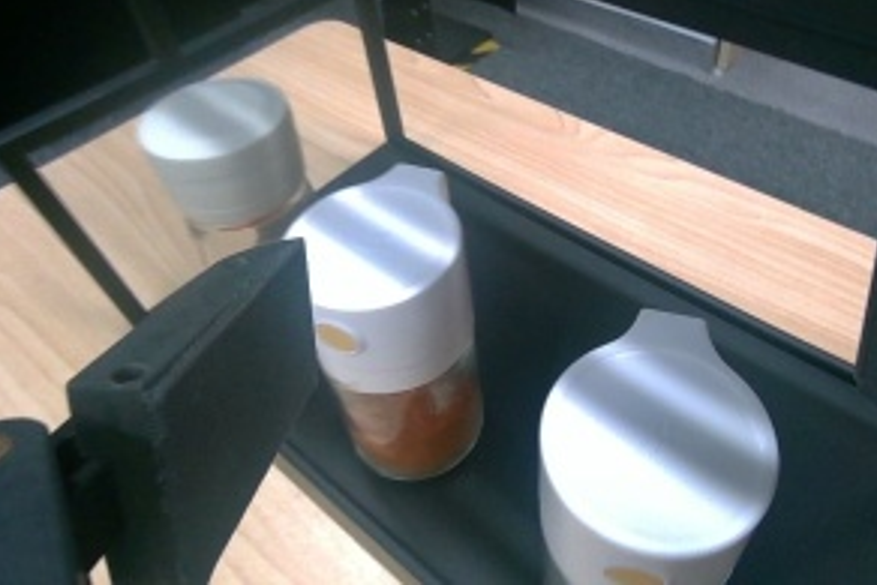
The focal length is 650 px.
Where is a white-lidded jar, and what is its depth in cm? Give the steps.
Position in the image: (656, 430)
Edge pixels: (542, 447), (776, 447)
Size in the image = 776 − 542 = 234 px
Actual size ≈ 6.1 cm
Distance = focal length × actual size / size in the image = 650 × 6.1 / 234 = 16.9 cm
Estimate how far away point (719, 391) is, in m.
0.181
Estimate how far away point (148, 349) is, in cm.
6.7
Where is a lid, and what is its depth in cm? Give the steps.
Position in the image: (220, 142)
Edge pixels: (195, 84), (261, 216)
Size in the image = √((261 − 195)² + (216 − 84)²) = 148 px
Actual size ≈ 5.7 cm
Distance = focal length × actual size / size in the image = 650 × 5.7 / 148 = 25.0 cm
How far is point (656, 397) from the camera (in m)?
0.180
